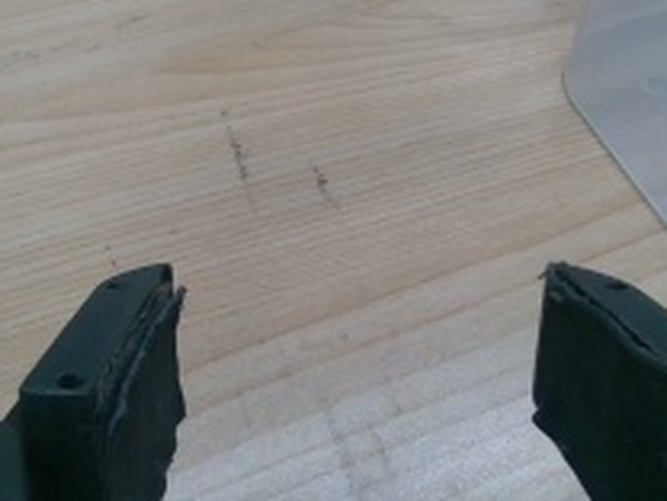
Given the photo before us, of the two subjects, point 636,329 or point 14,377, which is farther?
point 14,377

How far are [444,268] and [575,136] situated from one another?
6.2 cm

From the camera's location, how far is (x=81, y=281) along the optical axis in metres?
0.188

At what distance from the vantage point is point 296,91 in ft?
0.739

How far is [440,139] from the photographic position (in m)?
0.213

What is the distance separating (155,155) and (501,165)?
4.07 inches

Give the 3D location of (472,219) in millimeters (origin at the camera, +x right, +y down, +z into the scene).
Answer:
(38, -8, 196)

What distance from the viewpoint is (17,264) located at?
19.1 centimetres

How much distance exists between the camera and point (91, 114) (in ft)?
0.728

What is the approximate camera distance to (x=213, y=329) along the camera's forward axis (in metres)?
0.180

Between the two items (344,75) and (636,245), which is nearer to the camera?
(636,245)

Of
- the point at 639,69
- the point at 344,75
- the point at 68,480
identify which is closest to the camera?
the point at 68,480

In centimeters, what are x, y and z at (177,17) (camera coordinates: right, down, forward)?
(-5.5, -8.2, 24.6)

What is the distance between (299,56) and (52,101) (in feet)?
0.272

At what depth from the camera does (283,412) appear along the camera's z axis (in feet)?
0.547

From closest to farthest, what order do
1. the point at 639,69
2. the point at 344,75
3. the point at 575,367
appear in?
the point at 575,367 < the point at 639,69 < the point at 344,75

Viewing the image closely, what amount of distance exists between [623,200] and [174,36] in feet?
0.504

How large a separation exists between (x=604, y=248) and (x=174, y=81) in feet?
0.464

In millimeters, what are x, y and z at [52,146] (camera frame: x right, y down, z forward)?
(-89, -33, 215)

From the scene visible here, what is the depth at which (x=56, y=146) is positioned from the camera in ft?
0.705

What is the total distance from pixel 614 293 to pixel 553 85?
147 mm

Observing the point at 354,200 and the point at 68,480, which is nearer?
the point at 68,480

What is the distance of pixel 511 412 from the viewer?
166 mm
